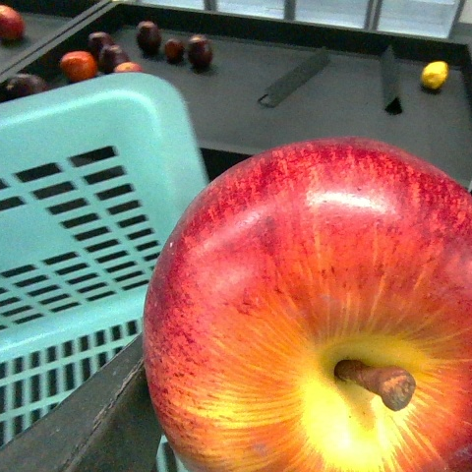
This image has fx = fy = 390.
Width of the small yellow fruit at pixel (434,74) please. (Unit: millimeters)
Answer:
74 millimetres
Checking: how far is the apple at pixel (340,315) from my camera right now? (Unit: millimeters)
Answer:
64 millimetres
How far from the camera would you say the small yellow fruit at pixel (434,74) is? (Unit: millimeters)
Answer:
1087 millimetres
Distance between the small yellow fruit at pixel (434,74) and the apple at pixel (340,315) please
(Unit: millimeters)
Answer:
1194 millimetres
